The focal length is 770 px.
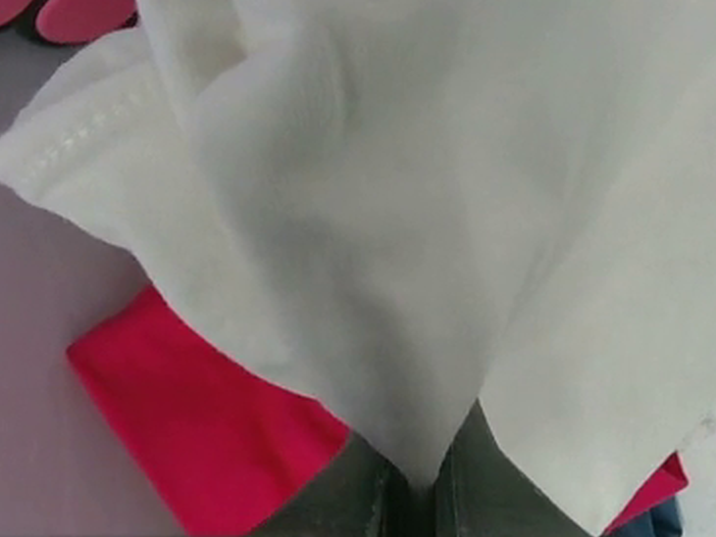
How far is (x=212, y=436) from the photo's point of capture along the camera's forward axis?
1.274ft

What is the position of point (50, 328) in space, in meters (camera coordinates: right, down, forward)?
(-0.152, 0.030, 0.397)

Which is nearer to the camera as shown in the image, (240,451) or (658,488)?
(658,488)

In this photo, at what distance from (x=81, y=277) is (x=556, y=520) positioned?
377 mm

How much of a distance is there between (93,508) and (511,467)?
1.110 ft

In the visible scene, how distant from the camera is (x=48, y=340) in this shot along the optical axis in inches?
15.54

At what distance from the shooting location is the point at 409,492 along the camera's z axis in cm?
9.2

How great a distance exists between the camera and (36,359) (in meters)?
0.39

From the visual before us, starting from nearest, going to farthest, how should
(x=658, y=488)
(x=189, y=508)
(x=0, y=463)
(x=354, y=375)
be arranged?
(x=354, y=375) < (x=658, y=488) < (x=0, y=463) < (x=189, y=508)

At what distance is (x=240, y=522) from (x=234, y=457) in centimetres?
3.2

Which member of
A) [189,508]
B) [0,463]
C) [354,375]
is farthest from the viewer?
[189,508]

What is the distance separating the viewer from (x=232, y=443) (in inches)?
15.32

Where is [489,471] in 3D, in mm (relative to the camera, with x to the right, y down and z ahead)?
(16, 25, 94)

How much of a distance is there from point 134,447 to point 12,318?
85 mm

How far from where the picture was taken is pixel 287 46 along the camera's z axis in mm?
92

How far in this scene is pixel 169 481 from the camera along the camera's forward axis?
0.39 meters

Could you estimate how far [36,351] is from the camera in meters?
0.39

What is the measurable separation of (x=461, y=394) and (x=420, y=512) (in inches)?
0.94

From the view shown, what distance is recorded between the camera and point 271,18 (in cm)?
9.4

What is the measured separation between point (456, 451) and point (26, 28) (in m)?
0.35

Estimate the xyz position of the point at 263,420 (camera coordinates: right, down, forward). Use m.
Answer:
(-0.046, 0.076, 0.390)

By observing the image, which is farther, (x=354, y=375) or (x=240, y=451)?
(x=240, y=451)
